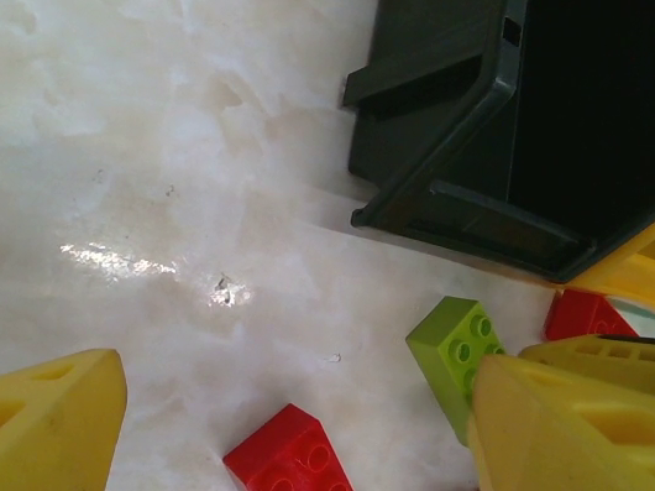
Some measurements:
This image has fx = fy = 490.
To centre the lime green lego seen at (x=457, y=350) in the next shot, should the wrist yaw left or right? Answer: Right
Which sits closer to the frame's left border: the red lego seen at (x=298, y=455) or the lime green lego seen at (x=457, y=350)? Answer: The red lego
